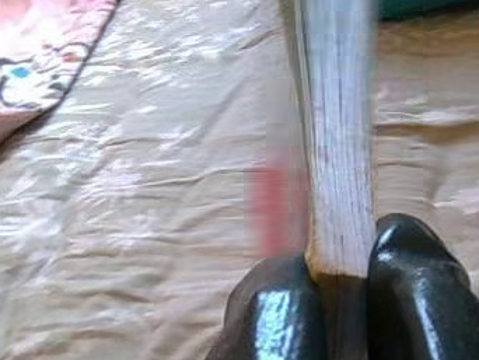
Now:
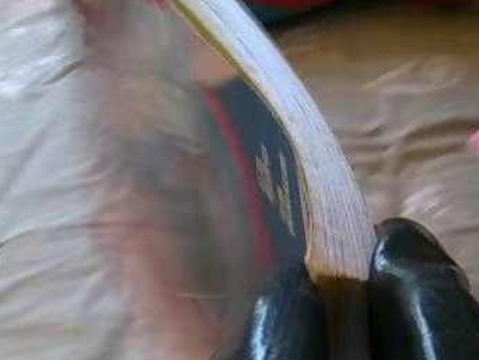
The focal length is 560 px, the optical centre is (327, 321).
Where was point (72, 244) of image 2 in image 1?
[256, 185]
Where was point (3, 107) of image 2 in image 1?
[204, 66]
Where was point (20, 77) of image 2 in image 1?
[219, 42]
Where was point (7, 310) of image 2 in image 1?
[202, 233]
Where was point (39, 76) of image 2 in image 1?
[236, 42]
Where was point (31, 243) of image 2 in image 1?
[224, 180]
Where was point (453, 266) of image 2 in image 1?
on the gripper
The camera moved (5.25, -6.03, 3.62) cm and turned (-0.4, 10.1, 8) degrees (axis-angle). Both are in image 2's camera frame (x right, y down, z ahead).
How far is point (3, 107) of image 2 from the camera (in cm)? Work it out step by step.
In image 1: (204, 66)
Lens distortion: small
Corrected for the turn = (204, 66) rotated by (0.4, -10.1, -8) degrees = (57, 73)
Shift in x = 57 - 3 = 54 px
Pixels from centre = 57 - 327 = -270 px
Depth = (focal length * move right - pixels from centre * move ahead) / shift = (560 * 5.25 - (-270) * 3.62) / 54 = (2940 - (-977.4)) / 54 = 3917.4 / 54 = 72.5 cm
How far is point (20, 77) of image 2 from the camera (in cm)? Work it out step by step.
In image 1: (219, 42)
Lens distortion: small
Corrected for the turn = (219, 42) rotated by (0.4, -10.1, -8) degrees = (70, 47)
Shift in x = 70 - 20 = 50 px
Pixels from centre = 70 - 327 = -257 px
Depth = (focal length * move right - pixels from centre * move ahead) / shift = (560 * 5.25 - (-257) * 3.62) / 50 = (2940 - (-930.34)) / 50 = 3870.34 / 50 = 77.4 cm
